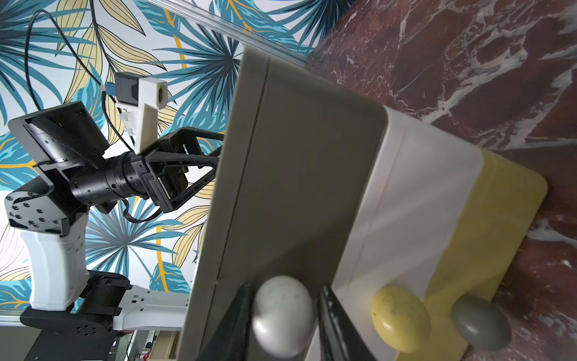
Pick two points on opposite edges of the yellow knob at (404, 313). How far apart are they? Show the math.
True span: about 2.8 cm
Opposite edges: (381, 337), (419, 299)
Span in the image = sqrt((419 - 381)^2 + (337 - 299)^2) = 54 px
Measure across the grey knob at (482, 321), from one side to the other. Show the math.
True span: about 2.8 cm
Opposite edges: (465, 340), (497, 307)
Span in the image = sqrt((497 - 465)^2 + (340 - 307)^2) = 46 px
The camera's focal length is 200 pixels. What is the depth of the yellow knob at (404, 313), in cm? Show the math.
Depth = focal length * true span / span in the image = 200 * 2.8 / 54 = 10.4 cm
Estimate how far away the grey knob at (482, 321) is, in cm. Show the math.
Depth = focal length * true span / span in the image = 200 * 2.8 / 46 = 12.2 cm
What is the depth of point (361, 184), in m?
0.100
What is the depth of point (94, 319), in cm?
36.6
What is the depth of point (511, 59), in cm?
17.5
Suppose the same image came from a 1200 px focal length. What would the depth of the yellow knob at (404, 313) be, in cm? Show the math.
Depth = focal length * true span / span in the image = 1200 * 2.8 / 54 = 62.2 cm
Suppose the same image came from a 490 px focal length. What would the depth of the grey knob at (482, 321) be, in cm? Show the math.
Depth = focal length * true span / span in the image = 490 * 2.8 / 46 = 29.8 cm
